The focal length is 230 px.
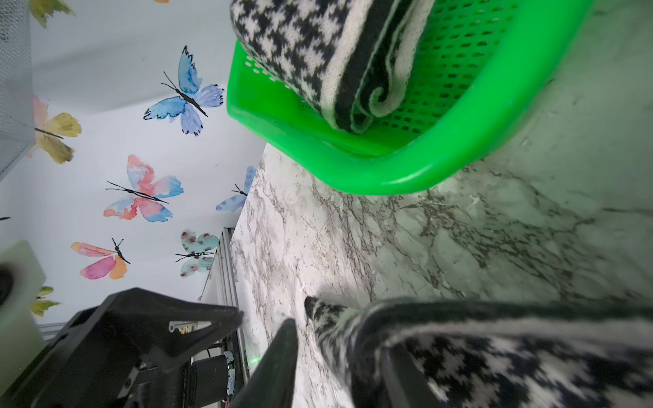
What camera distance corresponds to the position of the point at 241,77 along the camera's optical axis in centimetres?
31.8

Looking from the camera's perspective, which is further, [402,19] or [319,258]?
[319,258]

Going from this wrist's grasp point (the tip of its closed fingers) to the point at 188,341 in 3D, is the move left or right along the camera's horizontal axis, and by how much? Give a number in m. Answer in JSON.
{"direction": "left", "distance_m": 0.096}

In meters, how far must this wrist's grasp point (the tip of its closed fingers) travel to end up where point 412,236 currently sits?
0.108

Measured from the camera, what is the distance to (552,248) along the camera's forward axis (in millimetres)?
116

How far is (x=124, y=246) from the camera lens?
1.685ft

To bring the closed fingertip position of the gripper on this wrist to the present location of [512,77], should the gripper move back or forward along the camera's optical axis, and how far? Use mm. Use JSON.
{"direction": "back", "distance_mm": 34}

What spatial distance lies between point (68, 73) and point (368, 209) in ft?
1.571

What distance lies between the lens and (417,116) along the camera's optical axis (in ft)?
0.585

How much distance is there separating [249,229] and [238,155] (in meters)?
0.164

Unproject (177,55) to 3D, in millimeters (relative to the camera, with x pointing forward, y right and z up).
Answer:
(378, -250, 228)

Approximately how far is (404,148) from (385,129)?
124mm

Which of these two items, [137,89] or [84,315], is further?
[137,89]

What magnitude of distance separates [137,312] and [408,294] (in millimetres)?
184

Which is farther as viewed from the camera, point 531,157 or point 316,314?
point 316,314

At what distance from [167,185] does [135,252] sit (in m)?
0.187

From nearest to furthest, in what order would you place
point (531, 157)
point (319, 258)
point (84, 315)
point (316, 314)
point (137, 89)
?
1. point (531, 157)
2. point (84, 315)
3. point (316, 314)
4. point (319, 258)
5. point (137, 89)

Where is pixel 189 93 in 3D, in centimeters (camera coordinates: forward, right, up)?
(41.4, -25.1, 18.5)

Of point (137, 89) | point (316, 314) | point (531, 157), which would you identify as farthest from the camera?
point (137, 89)

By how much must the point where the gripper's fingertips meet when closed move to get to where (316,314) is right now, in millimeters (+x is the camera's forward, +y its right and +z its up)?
(141, -13, -58)

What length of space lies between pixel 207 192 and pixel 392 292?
0.490 m

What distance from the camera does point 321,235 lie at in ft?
0.881

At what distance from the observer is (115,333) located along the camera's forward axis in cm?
14.3

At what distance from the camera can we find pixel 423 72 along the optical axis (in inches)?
7.02

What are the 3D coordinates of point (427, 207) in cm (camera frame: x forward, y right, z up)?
(17.1, 7.5, -0.3)

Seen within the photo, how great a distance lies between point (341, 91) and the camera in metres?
0.160

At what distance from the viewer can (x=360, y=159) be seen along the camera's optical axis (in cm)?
10.2
